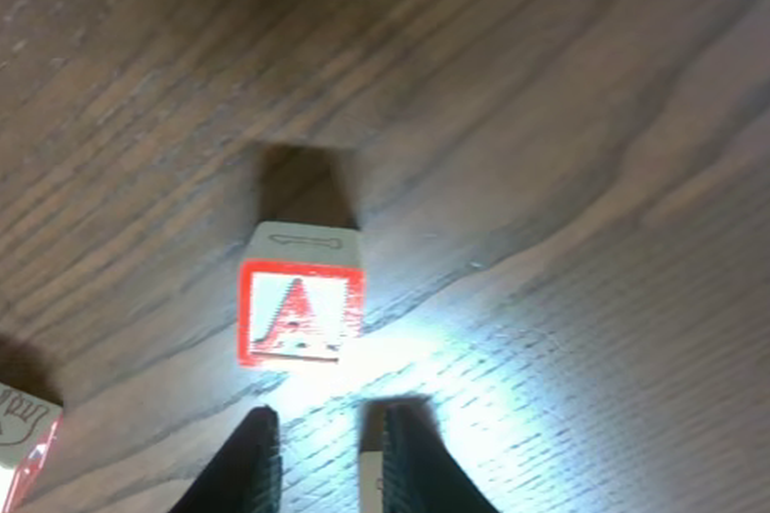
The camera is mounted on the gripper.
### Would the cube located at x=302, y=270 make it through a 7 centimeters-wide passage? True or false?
True

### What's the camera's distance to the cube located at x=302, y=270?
12.7 centimeters.

